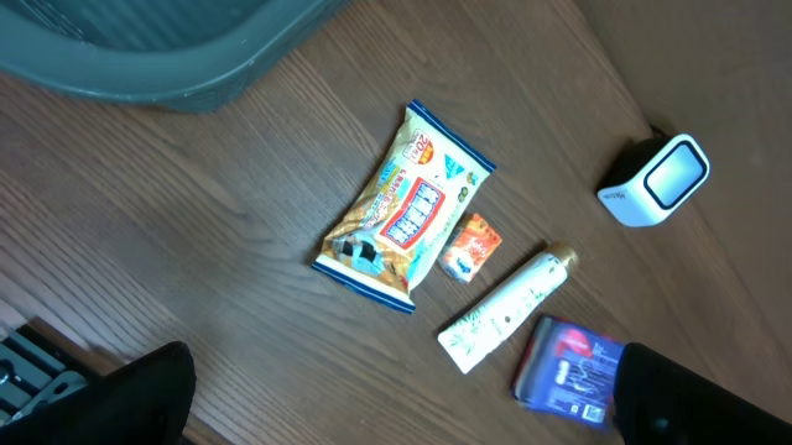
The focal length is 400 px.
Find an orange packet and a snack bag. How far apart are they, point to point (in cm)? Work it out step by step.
Orange packet: pixel (474, 241), depth ≈ 49.7 cm
Snack bag: pixel (384, 245), depth ≈ 46.3 cm
Difference across the image ≈ 11.0 cm
Depth difference = 49.7 − 46.3 = 3.4 cm
Total distance = √(difference across the image² + depth difference²) = √(11.0² + 3.4²) = 11.5 cm
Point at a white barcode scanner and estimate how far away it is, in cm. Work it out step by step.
Location: (658, 172)
Edges: (627, 149), (679, 204)
Size in the image = √((679 − 627)² + (204 − 149)²) = 76 px
True size ≈ 10.8 cm
Distance from the camera = focal length × true size ÷ size in the image = 400 × 10.8 ÷ 76 = 56.8 cm
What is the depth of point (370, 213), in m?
0.439
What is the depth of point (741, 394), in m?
0.764
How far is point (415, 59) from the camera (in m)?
0.489
